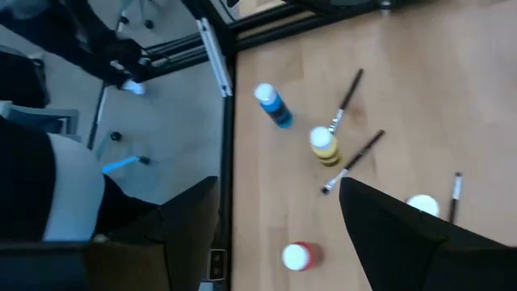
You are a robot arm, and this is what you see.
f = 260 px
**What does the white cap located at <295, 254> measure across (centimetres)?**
Roughly 3.1 cm.

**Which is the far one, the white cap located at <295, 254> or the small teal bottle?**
The small teal bottle.

